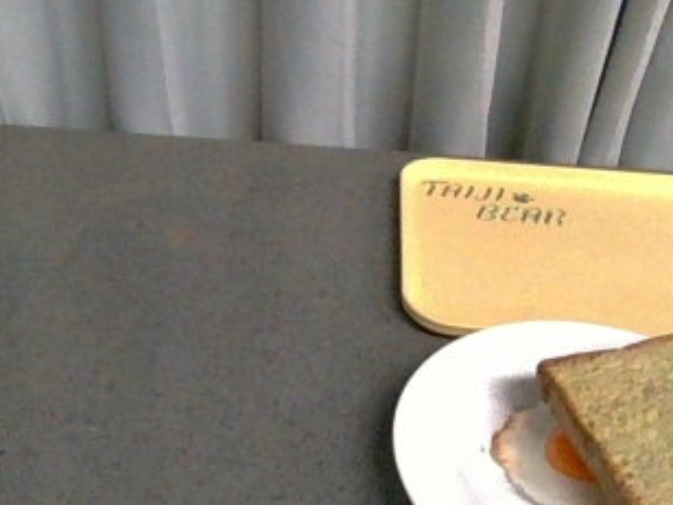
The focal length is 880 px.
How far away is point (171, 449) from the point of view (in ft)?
1.421

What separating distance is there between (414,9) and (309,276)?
267 mm

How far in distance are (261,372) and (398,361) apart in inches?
3.13

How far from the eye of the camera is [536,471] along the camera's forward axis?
422 mm

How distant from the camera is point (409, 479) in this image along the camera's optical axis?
15.37 inches

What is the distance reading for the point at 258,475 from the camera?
42.1cm

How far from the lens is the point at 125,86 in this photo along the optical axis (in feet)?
2.369

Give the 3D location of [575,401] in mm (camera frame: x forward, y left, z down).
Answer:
(407, -108, 68)

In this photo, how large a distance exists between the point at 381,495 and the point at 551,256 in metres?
0.261

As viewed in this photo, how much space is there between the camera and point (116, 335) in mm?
512

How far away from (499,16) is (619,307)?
250mm

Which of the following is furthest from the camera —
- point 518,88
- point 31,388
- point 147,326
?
point 518,88

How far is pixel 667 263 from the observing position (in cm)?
61.5

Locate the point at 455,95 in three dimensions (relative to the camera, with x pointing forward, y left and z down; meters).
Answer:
(0.720, -0.095, -0.127)

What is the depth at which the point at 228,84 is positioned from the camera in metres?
0.743

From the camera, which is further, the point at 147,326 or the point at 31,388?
the point at 147,326

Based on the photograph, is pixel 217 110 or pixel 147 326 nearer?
pixel 147 326

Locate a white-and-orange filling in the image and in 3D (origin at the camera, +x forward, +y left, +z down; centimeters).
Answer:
[560, 455], at (42.0, -10.5, 9.6)
